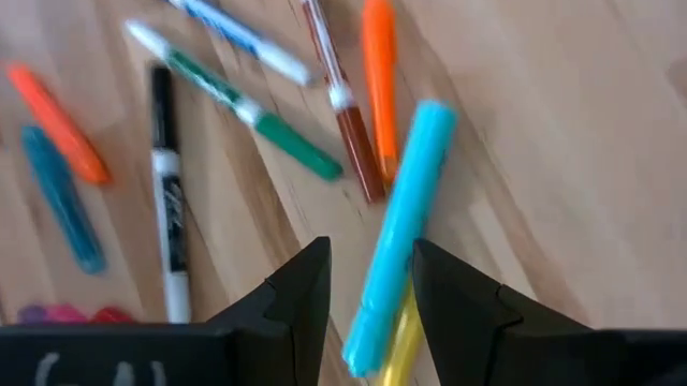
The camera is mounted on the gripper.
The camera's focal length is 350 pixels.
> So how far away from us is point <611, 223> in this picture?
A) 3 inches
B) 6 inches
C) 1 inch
B
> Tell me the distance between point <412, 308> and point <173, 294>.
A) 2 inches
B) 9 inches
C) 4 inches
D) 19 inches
C
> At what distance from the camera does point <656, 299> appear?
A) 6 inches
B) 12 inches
A
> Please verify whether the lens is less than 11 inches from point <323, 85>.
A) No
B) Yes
B
